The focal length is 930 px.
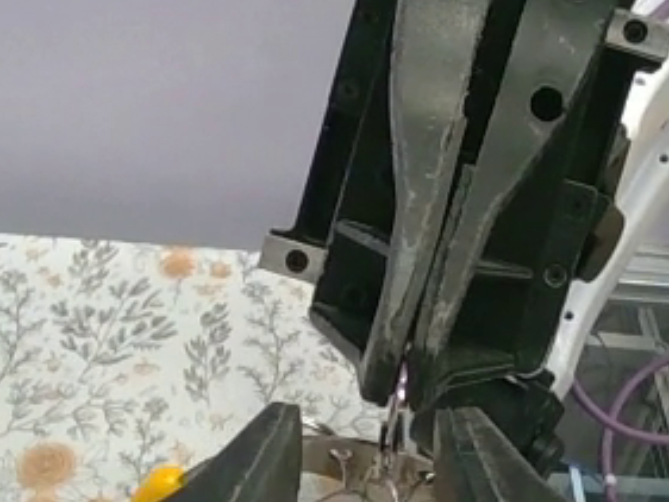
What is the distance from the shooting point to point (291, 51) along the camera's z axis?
2.503ft

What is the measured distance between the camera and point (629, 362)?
0.752 meters

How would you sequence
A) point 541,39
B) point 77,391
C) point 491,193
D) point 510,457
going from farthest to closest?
point 77,391
point 541,39
point 491,193
point 510,457

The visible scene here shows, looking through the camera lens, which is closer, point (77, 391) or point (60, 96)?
point (77, 391)

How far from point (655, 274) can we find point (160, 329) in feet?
1.462

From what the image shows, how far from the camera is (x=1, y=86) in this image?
2.605 feet

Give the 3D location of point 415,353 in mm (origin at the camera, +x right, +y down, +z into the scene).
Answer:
(14, 18, 158)

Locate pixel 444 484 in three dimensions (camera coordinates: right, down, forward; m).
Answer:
(0.014, 0.031, 0.120)

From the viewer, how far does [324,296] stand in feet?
0.734

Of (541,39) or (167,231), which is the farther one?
(167,231)

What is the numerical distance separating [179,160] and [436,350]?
0.695 metres

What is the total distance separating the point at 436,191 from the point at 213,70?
0.621 m

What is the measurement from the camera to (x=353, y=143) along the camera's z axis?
0.238 meters

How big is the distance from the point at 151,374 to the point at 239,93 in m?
0.246

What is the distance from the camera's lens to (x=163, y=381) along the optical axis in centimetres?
70.7

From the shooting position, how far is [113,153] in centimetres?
82.8

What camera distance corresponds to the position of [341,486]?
6.34 inches

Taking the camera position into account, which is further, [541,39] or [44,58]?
[44,58]

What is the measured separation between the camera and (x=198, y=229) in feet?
2.872

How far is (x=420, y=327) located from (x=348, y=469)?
1.09 inches

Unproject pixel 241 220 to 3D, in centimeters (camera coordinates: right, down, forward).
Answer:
(-8.5, -2.8, 86.6)

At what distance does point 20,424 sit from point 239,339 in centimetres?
17.7

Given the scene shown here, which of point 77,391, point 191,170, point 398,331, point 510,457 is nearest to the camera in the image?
point 510,457
